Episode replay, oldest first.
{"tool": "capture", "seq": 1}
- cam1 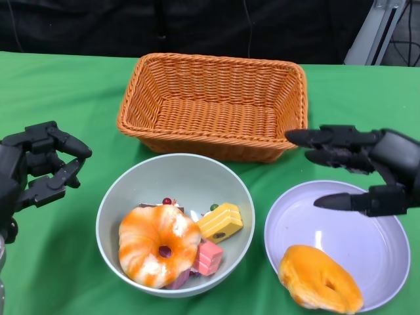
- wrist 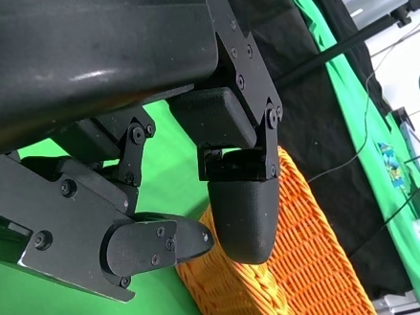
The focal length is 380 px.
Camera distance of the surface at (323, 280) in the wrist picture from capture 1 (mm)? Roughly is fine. 430 mm.
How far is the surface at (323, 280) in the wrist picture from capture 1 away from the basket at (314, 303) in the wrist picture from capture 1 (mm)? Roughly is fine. 31 mm.
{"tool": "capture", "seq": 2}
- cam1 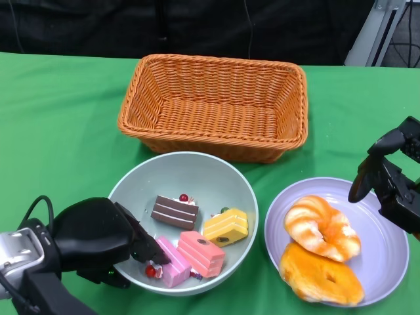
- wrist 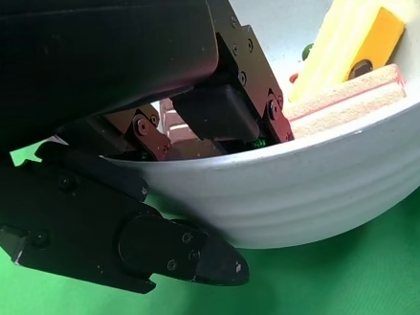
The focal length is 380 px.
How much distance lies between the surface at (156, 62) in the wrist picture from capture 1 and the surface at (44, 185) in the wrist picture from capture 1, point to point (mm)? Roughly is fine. 36 mm.
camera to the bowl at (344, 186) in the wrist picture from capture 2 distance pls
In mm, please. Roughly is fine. 113 mm.
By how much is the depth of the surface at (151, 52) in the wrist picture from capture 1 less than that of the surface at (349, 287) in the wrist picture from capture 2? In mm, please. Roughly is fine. 87 mm.
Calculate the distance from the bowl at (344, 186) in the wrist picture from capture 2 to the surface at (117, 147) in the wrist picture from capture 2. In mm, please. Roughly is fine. 73 mm.
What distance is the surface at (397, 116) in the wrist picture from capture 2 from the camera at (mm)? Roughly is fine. 97 mm.
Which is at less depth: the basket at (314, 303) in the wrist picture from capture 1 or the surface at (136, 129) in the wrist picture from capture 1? The surface at (136, 129) in the wrist picture from capture 1.
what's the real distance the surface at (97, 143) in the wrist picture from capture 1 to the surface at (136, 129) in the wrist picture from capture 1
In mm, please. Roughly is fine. 17 mm.
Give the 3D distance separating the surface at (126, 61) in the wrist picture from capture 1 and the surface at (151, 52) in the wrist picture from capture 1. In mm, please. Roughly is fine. 7 mm.
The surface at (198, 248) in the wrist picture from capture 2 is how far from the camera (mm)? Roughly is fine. 113 mm.
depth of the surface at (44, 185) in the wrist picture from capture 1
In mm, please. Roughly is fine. 82 mm.
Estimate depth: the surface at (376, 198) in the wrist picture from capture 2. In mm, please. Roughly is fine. 125 mm.
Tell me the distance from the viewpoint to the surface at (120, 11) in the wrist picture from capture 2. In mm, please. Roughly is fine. 71 mm.
